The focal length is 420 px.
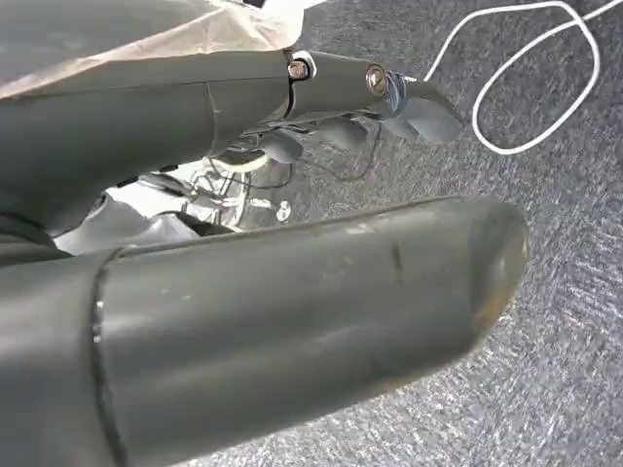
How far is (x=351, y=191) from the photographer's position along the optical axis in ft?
2.901

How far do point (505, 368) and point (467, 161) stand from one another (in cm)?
35.0

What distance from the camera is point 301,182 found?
99.9cm

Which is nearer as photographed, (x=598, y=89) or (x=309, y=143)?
(x=598, y=89)

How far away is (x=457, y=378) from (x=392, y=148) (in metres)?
0.456

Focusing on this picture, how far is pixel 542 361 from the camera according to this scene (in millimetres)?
545

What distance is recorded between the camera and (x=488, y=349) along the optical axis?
600 millimetres

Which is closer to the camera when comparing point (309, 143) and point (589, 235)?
point (589, 235)

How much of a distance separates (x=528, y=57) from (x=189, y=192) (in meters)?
0.826

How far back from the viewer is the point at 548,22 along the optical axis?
0.676 metres

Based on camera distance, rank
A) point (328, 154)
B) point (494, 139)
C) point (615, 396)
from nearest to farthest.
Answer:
point (615, 396) → point (494, 139) → point (328, 154)

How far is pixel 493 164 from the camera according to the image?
680 millimetres

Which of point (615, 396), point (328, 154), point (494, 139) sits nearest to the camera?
point (615, 396)

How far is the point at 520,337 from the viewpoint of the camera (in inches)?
22.61

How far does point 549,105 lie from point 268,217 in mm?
653

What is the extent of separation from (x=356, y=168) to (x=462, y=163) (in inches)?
9.52

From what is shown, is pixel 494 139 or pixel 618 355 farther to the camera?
pixel 494 139

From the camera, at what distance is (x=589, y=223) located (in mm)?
552

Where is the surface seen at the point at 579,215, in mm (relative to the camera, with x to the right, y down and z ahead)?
(380, -26, 563)

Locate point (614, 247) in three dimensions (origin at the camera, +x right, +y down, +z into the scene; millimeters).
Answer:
(403, 19, 523)

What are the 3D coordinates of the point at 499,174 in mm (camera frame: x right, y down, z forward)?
(310, -97, 667)

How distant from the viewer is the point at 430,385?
646 mm

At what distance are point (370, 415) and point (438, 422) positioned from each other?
4.97 inches
